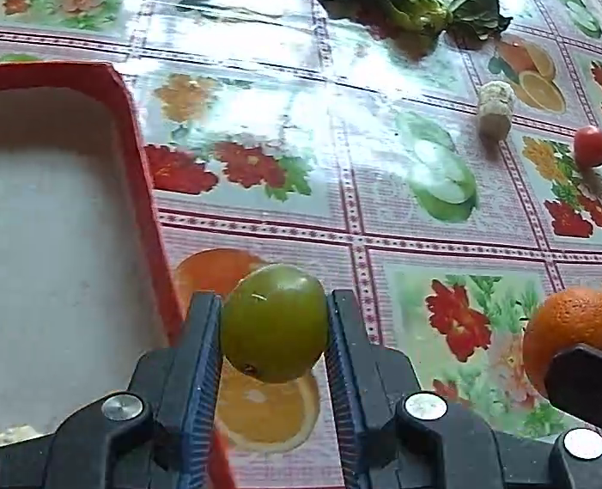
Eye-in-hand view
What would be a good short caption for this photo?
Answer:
Gripper holding a green fruit
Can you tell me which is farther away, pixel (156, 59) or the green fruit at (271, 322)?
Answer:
pixel (156, 59)
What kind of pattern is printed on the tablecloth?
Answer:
Flowers and fruit in a grid
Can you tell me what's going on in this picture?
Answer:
A black gripper holds a round green fruit over a colorful tablecloth, with a red-edged tray on the left and other produce lying around.
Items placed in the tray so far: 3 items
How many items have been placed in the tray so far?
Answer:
3 items
